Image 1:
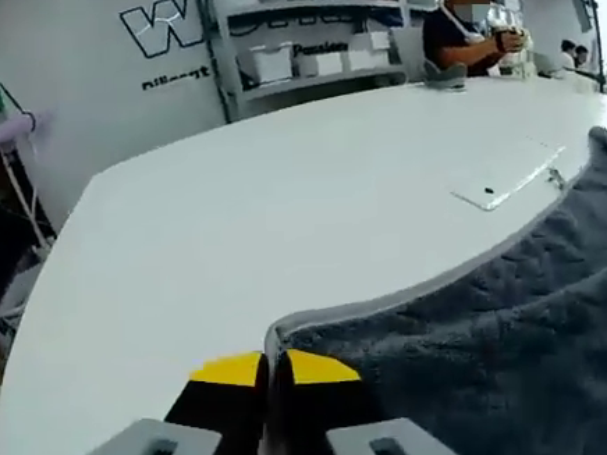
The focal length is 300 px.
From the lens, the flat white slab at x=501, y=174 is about 0.272 m away.
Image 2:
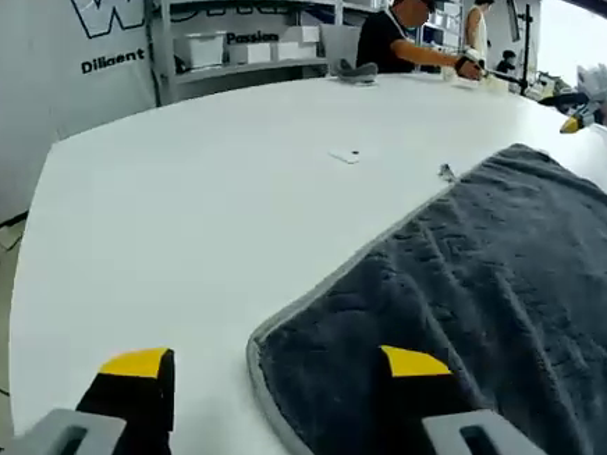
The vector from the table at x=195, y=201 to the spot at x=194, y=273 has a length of 0.116 m.
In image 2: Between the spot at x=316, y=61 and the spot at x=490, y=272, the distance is 2.323 m.
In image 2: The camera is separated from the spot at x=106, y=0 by 1.339 m.
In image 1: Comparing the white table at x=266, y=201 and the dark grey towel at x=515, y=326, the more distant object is the white table.
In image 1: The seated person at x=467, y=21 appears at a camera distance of 0.982 m.
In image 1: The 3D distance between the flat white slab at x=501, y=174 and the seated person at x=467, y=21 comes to 1.295 m.
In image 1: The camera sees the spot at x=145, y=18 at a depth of 1.538 m.
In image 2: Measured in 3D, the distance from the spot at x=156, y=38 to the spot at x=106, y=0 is 0.581 m.
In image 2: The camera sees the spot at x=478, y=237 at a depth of 0.259 m.
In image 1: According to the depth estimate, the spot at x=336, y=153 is 0.385 m from the camera.
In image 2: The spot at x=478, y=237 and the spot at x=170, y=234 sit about 0.308 m from each other.
